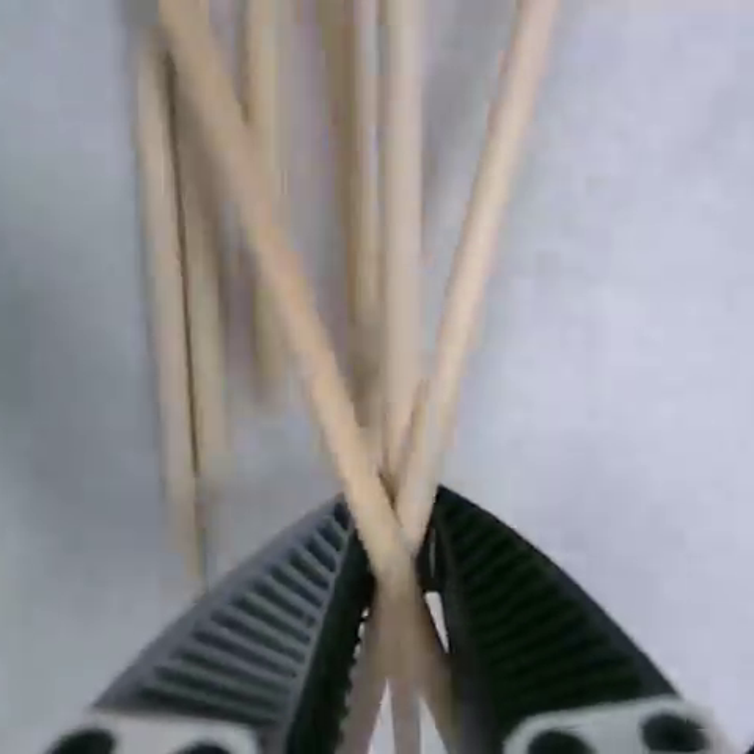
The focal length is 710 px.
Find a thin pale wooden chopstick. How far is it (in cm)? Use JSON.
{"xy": [154, 137], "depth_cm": 11.8}
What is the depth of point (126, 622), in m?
0.162
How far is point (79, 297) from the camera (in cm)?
13.0
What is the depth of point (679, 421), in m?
0.141
